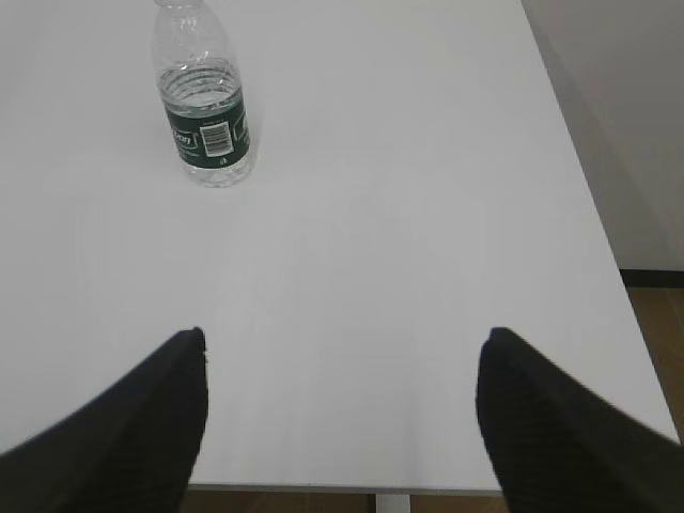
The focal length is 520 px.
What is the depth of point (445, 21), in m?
0.611
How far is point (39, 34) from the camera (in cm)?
57.9
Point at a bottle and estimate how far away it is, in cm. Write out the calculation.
Position in the image: (204, 98)
Edge pixels: (161, 99), (242, 82)
Size in pixels = sqrt((242 - 161)^2 + (99 - 82)^2) = 83 px
True size ≈ 5.9 cm
Depth = focal length * true size / size in pixels = 520 * 5.9 / 83 = 37.0 cm
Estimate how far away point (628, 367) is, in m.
0.358
